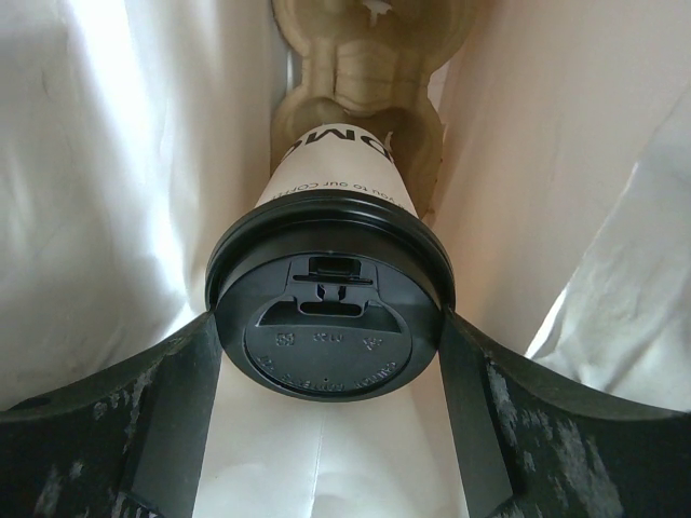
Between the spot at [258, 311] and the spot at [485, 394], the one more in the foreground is the spot at [485, 394].
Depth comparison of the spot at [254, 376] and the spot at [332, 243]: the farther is the spot at [254, 376].
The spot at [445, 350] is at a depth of 13 cm.
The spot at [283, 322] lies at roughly 13 cm from the camera.
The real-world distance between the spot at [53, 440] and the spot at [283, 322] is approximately 8 cm.
